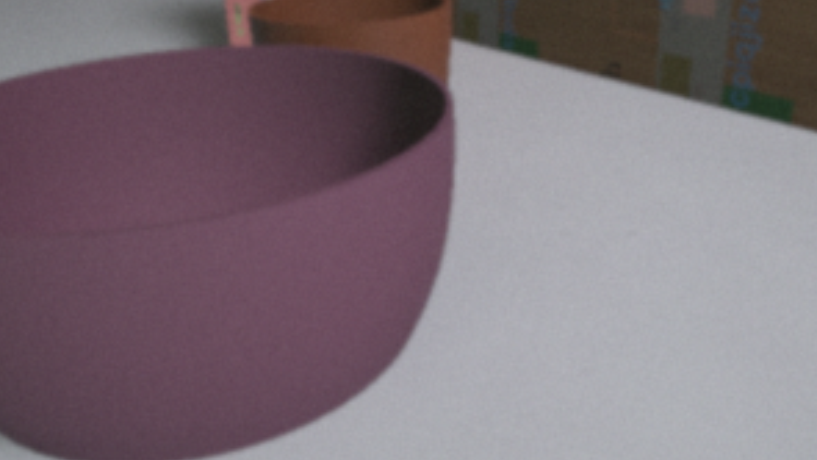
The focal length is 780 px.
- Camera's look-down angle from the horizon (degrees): 27 degrees
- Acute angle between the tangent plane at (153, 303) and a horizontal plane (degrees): 88 degrees
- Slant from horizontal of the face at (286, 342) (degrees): 81 degrees
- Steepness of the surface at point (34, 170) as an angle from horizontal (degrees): 82 degrees
